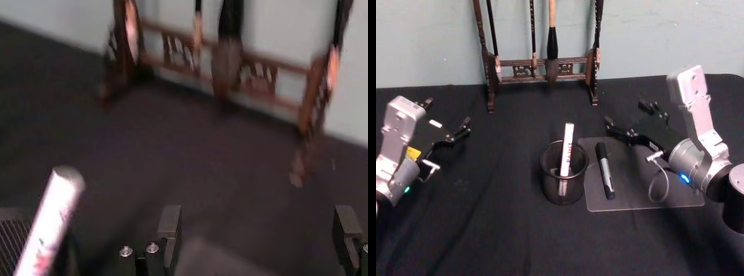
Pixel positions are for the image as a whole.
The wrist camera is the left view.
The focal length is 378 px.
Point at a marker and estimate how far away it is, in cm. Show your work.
Location: (37, 261)
Edges: (25, 244), (55, 256)
Apparent span = √((55 - 25)² + (256 - 244)²) = 32 px
Physical span ≈ 1.7 cm
Distance = focal length · physical span / apparent span = 378 · 1.7 / 32 = 20.1 cm
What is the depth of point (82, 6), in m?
0.56
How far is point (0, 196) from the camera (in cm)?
34.6
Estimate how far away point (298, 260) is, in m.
0.31
